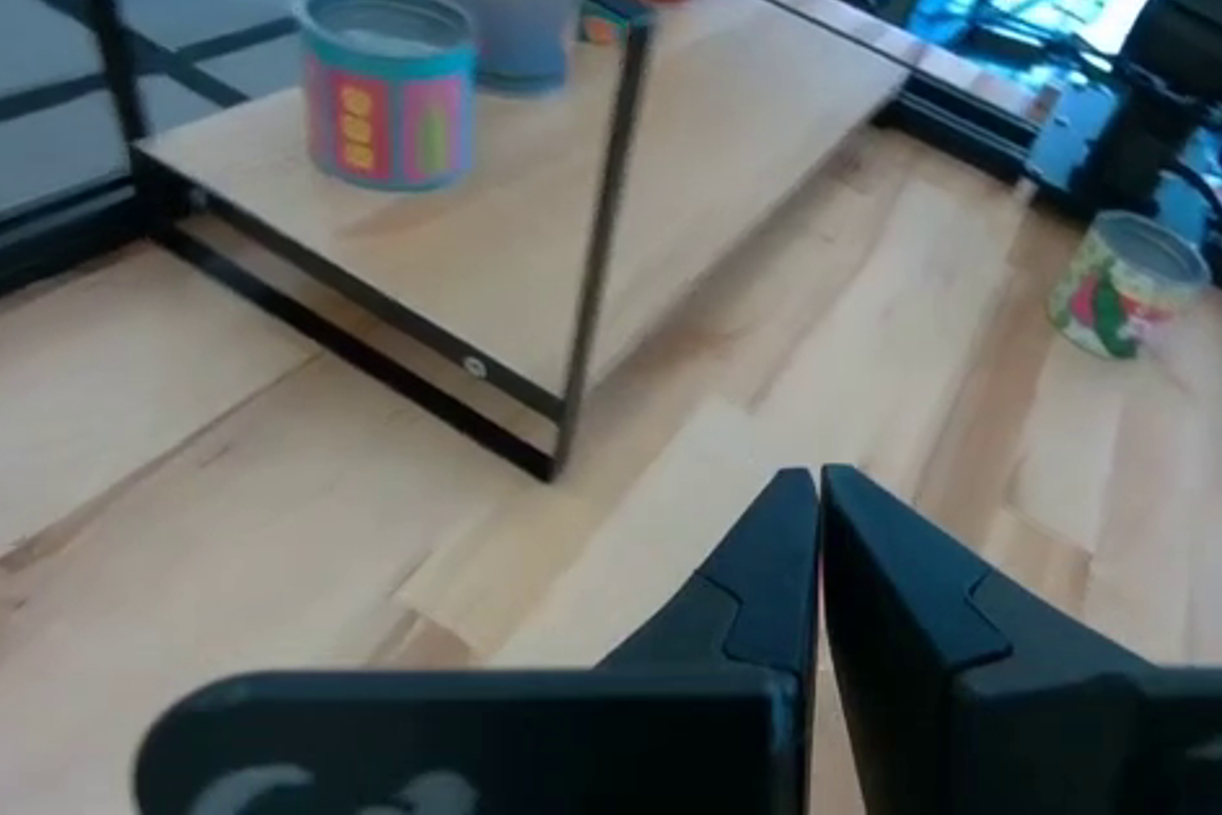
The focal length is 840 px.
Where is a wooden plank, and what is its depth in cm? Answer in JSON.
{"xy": [762, 91], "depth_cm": 49.1}
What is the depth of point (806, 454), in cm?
35.7
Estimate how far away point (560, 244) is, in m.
0.338
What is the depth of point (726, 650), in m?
0.061
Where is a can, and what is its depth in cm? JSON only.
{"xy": [381, 29], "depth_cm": 32.0}
